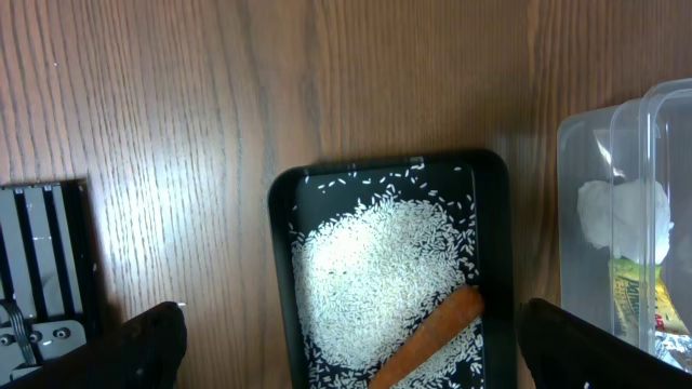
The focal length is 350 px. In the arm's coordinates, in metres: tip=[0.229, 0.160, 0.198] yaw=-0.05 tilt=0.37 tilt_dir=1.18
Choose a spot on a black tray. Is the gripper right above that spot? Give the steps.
Black tray: at (279, 249)
Where the gripper would land: (315, 209)
Gap right in the image ~ -0.030 m
Gap up in the image ~ -0.033 m
Image right, in the arm's axes = (cos(yaw), sin(yaw)) = (cos(-0.05), sin(-0.05)) = (0.999, -0.050)
Image up, in the arm's axes = (-sin(yaw), cos(yaw)) = (0.050, 0.999)
Move = gap right * image right + gap up * image up = -0.030 * (0.999, -0.050) + (-0.033) * (0.050, 0.999) = (-0.032, -0.031) m
New position = tip + move = (0.229, 0.160) + (-0.032, -0.031) = (0.197, 0.129) m
Length of the move = sqrt((-0.032)**2 + (-0.031)**2) = 0.045 m
Lined up (within 0.02 m)? 0.045 >= 0.02, so no
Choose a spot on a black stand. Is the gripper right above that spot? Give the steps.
Black stand: at (43, 271)
Where the gripper would land: (315, 209)
Gap right in the image ~ -0.206 m
Gap up in the image ~ -0.043 m
Image right, in the arm's axes = (cos(yaw), sin(yaw)) = (cos(-0.05), sin(-0.05)) = (0.999, -0.050)
Image up, in the arm's axes = (-sin(yaw), cos(yaw)) = (0.050, 0.999)
Move = gap right * image right + gap up * image up = -0.206 * (0.999, -0.050) + (-0.043) * (0.050, 0.999) = (-0.208, -0.033) m
New position = tip + move = (0.229, 0.160) + (-0.208, -0.033) = (0.021, 0.127) m
Length of the move = sqrt((-0.208)**2 + (-0.033)**2) = 0.211 m
Lined up (within 0.02 m)? 0.211 >= 0.02, so no
